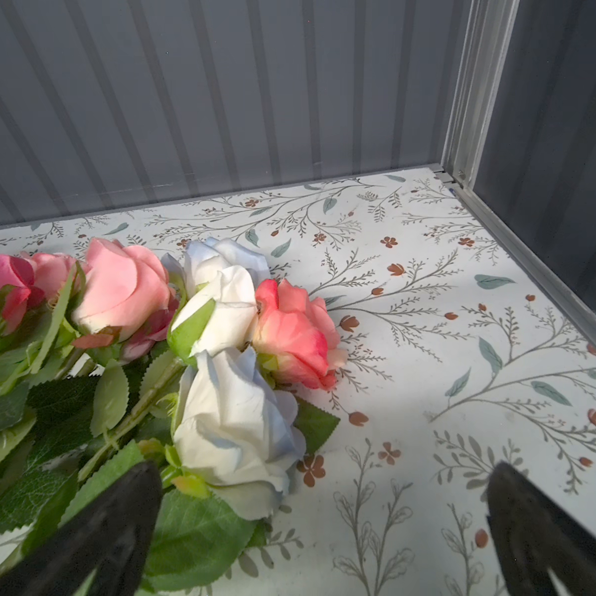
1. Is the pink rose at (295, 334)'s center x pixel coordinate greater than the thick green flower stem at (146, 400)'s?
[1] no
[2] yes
2
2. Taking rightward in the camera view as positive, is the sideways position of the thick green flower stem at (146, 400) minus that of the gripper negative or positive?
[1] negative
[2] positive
1
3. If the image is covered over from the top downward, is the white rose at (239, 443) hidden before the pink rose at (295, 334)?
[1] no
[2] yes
1
